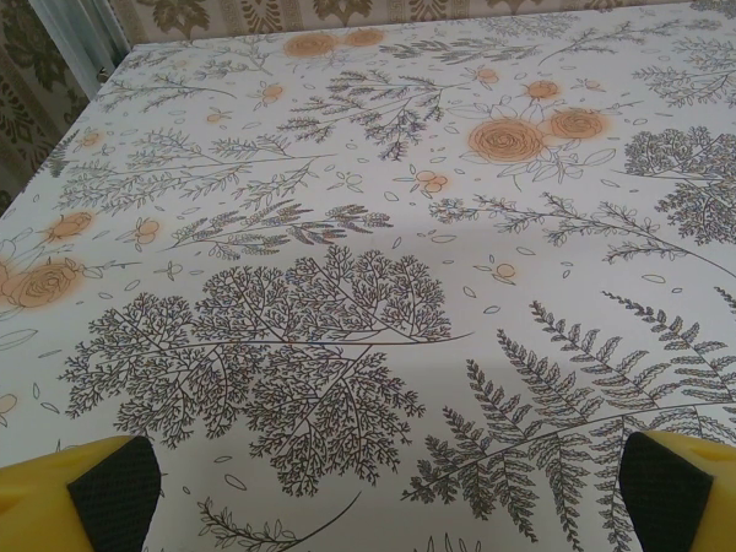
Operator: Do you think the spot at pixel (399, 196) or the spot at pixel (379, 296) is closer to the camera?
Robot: The nearer one is the spot at pixel (379, 296).
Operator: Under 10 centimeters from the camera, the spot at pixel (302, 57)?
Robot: no
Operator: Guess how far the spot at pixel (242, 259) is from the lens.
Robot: Depth: 22.5 centimeters.
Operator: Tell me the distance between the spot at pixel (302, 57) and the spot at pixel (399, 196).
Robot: It's about 17.4 centimeters.
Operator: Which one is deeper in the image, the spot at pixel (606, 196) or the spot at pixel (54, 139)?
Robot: The spot at pixel (54, 139) is more distant.
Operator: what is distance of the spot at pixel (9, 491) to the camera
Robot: 7.2 centimeters.
